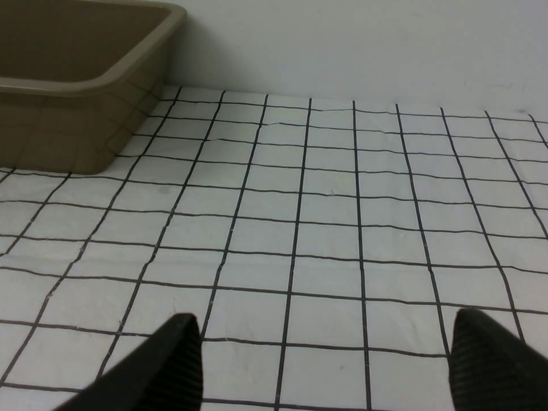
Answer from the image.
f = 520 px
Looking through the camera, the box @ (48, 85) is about 39.4 centimeters away.
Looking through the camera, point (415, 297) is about 32.6 centimeters away.
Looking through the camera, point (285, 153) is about 48.0 centimeters away.
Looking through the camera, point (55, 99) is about 40.1 centimeters away.
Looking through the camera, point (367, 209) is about 40.5 centimeters away.
